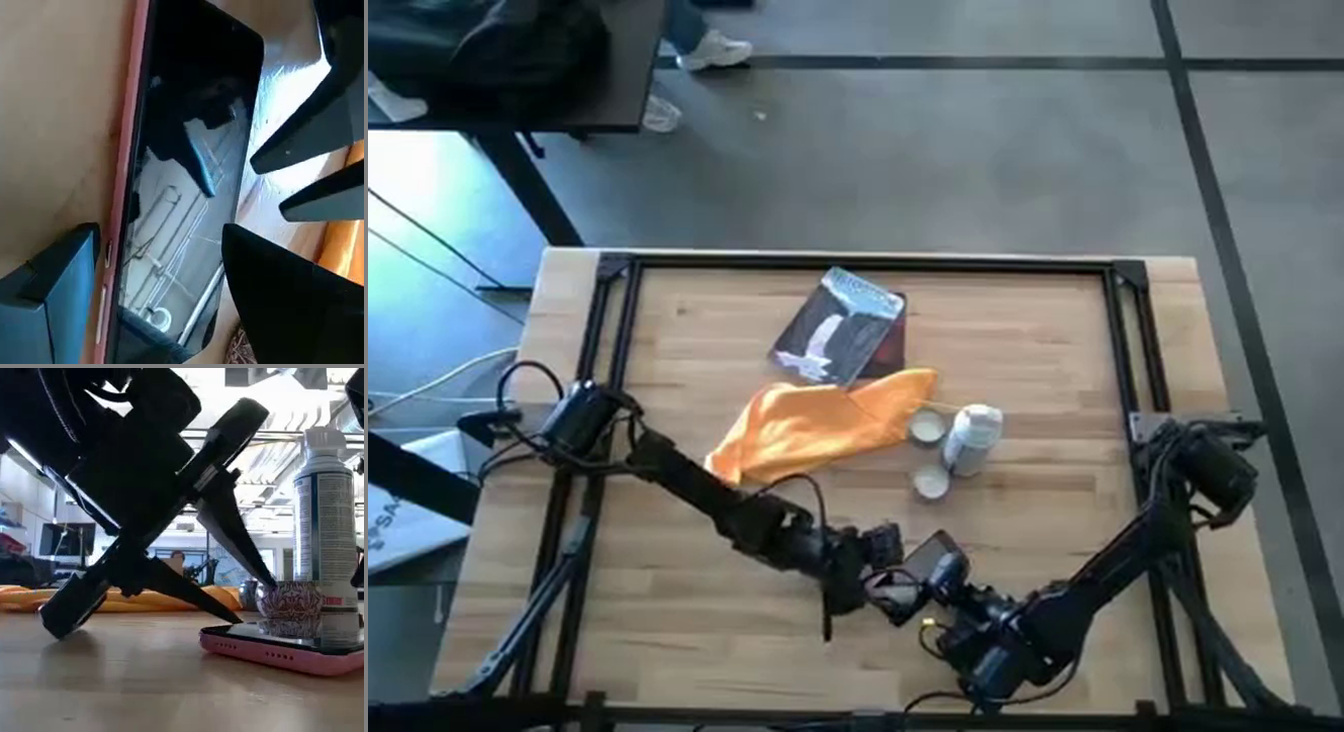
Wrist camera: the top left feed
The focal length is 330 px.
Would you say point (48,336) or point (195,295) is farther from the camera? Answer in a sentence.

That's point (195,295).

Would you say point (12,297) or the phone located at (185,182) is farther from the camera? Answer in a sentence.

That's the phone located at (185,182).

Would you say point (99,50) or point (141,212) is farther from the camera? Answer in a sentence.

That's point (141,212).

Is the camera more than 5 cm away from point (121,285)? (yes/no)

Yes

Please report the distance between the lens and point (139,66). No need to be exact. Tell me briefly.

Somewhere near 10 cm.

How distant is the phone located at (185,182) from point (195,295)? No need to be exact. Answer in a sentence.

My estimate is 5 cm.

